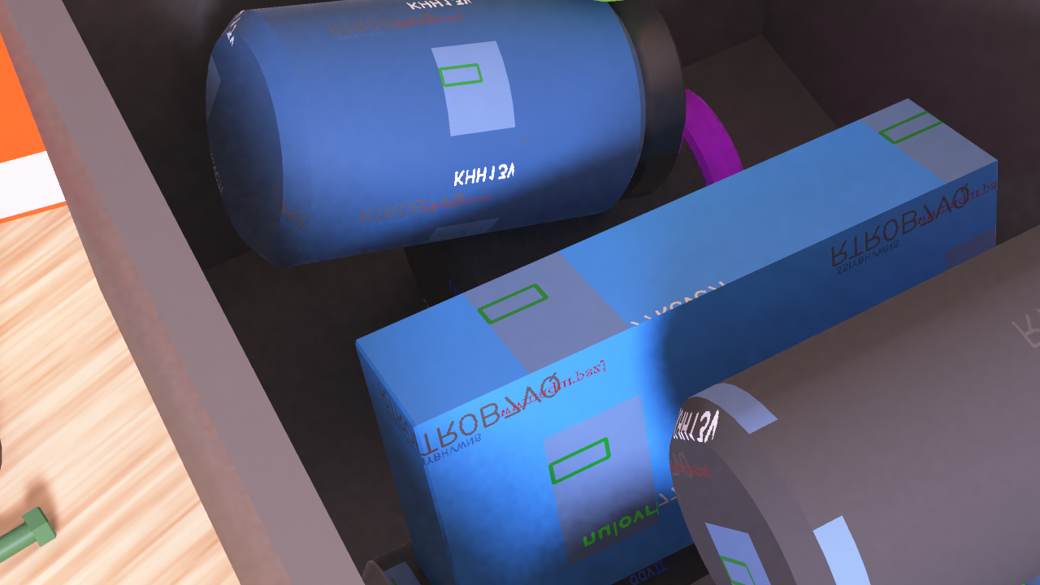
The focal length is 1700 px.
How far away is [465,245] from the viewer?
566mm

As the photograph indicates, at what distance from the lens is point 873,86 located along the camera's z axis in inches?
25.15

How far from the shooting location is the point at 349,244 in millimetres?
493

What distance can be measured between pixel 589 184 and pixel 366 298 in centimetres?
14.4

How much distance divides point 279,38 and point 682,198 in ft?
0.396

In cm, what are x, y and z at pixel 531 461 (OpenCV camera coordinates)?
(0.3, 4.4, 44.2)

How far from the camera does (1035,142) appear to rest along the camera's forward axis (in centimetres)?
55.7

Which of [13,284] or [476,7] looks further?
[13,284]

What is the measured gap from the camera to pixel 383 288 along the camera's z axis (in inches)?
25.11

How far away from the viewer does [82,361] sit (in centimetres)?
62.4

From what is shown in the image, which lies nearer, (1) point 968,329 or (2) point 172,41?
(1) point 968,329

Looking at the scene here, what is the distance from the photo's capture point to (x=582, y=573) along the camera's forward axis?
47.4 cm

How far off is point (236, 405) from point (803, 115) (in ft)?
1.234

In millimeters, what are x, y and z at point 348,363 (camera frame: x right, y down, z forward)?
(-63, 26, 620)

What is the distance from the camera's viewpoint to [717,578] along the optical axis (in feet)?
1.334

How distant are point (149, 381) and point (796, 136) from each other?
27.3cm

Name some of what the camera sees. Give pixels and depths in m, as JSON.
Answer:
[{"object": "jar", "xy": [436, 119], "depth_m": 0.483}]

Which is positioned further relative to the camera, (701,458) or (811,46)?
(811,46)
